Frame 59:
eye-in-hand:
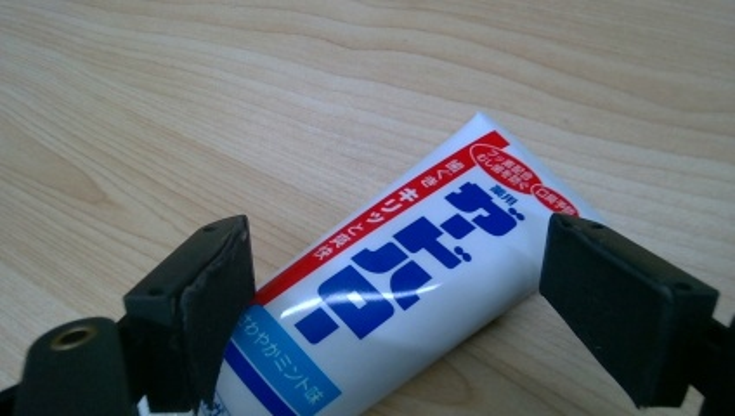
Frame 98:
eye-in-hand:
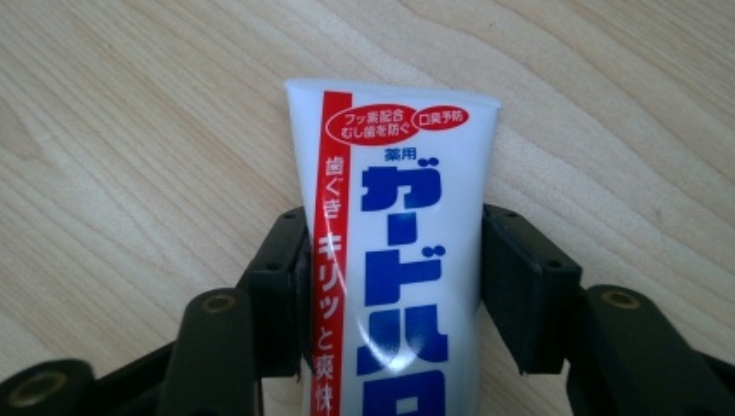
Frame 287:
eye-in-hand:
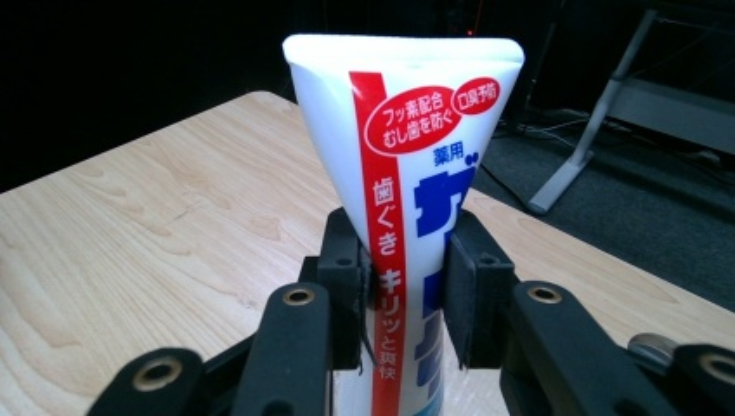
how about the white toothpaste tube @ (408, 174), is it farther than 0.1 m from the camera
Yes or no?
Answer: no
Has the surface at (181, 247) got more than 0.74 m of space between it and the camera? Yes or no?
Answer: no
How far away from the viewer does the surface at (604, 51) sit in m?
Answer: roughly 1.612 m
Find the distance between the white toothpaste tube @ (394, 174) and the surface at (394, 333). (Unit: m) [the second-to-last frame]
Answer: roughly 0.033 m
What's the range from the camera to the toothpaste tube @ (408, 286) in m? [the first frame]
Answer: roughly 0.104 m
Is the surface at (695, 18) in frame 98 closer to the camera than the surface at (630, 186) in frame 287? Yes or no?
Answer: yes
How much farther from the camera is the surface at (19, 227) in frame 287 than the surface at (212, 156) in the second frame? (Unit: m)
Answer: 0.221 m
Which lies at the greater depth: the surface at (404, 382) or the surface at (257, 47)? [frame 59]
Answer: the surface at (257, 47)
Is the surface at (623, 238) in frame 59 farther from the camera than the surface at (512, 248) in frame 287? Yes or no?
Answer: no
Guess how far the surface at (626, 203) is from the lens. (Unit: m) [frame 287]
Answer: roughly 1.402 m
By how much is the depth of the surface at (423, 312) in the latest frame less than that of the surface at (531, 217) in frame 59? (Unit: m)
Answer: 0.024 m
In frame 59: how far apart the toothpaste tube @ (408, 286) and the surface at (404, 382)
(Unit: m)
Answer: roughly 0.030 m
